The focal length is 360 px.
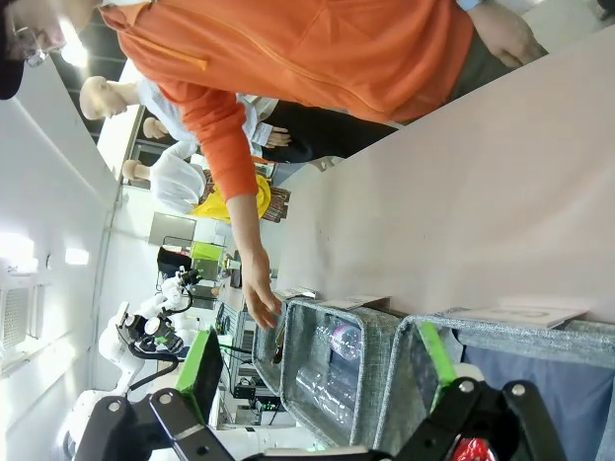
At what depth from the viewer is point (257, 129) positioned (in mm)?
1180

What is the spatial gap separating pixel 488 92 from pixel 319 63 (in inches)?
9.54

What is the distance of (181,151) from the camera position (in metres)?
2.373

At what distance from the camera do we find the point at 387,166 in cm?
65.2

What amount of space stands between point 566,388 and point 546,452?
0.269 metres

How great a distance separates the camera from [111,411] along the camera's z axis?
82mm

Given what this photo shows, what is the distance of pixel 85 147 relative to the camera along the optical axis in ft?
10.805

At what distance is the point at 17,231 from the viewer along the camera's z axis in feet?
6.864

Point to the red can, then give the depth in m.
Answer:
(473, 455), 0.290 m

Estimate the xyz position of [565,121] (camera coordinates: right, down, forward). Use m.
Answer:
(0.278, -0.119, 0.304)

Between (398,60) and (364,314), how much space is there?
37.3cm

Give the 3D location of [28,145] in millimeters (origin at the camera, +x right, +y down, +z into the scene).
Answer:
(-2080, -649, 2047)

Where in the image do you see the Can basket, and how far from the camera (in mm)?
(542,337), 224 mm

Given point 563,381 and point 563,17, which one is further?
point 563,17

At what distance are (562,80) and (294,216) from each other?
89.1 centimetres

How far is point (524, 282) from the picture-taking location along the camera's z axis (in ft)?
1.090

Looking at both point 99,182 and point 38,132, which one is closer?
point 38,132

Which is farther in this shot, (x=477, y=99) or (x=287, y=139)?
(x=287, y=139)

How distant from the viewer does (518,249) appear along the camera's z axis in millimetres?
349
